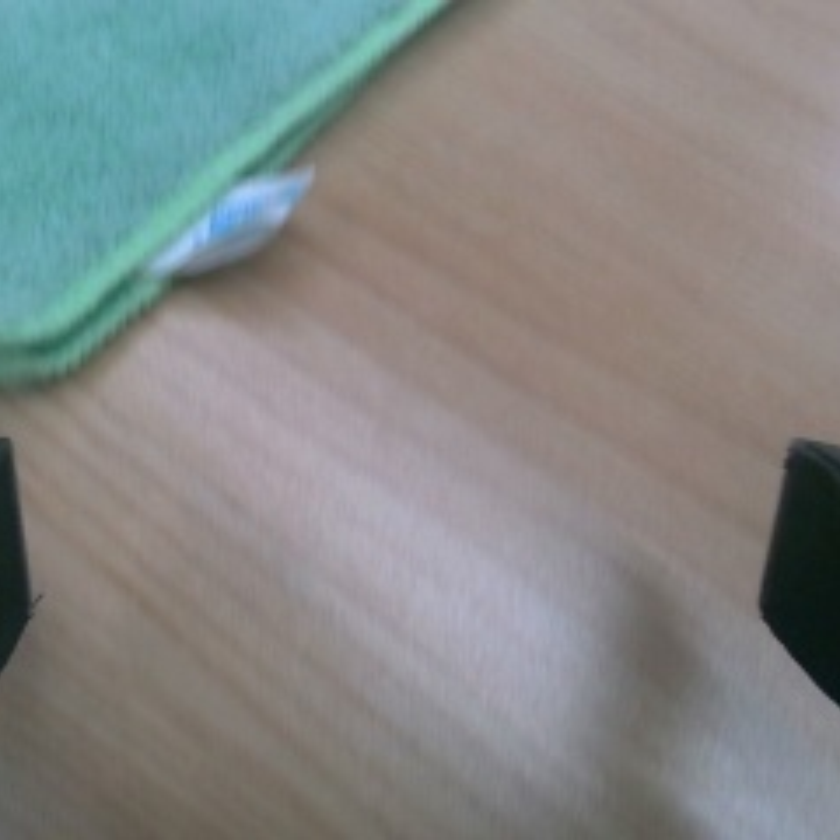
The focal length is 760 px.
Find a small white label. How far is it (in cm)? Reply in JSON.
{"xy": [239, 218], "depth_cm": 13.4}
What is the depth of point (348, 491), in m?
0.121
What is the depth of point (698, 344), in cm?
13.2
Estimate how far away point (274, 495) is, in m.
0.121
